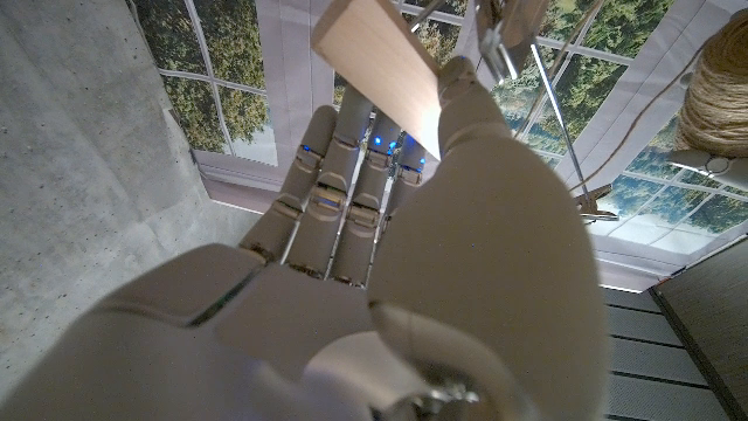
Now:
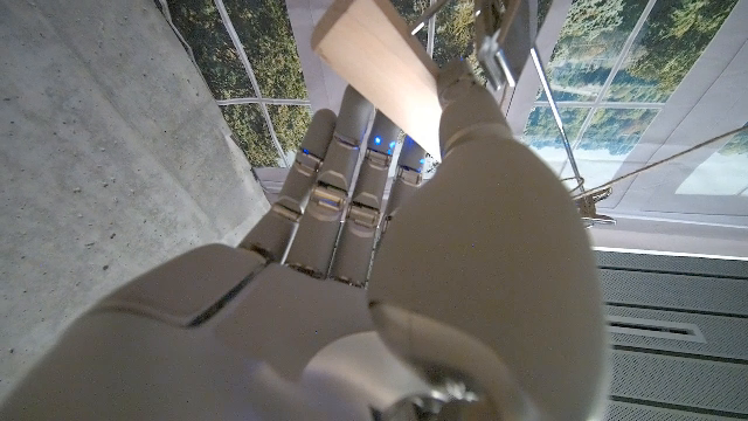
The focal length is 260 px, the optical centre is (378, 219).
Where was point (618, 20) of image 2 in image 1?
[536, 84]
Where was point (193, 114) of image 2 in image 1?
[126, 77]
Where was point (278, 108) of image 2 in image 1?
[231, 91]
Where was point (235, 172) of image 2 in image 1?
[169, 150]
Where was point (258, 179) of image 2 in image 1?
[197, 162]
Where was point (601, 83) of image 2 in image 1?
[521, 131]
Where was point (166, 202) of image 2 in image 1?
[75, 169]
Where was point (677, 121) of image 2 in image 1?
[571, 171]
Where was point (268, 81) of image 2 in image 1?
[223, 62]
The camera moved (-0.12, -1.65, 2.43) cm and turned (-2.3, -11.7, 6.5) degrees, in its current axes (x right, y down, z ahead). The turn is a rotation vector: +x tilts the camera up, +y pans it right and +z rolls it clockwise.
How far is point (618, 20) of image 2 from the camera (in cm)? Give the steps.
Match in image 1: (536, 84)
Lens distortion: small, but non-square pixels can throw off triangulation
Estimated depth: about 42.4 cm
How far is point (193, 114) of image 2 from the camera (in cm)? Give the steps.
Match in image 1: (126, 77)
Lens distortion: small, but non-square pixels can throw off triangulation
Estimated depth: about 67.6 cm
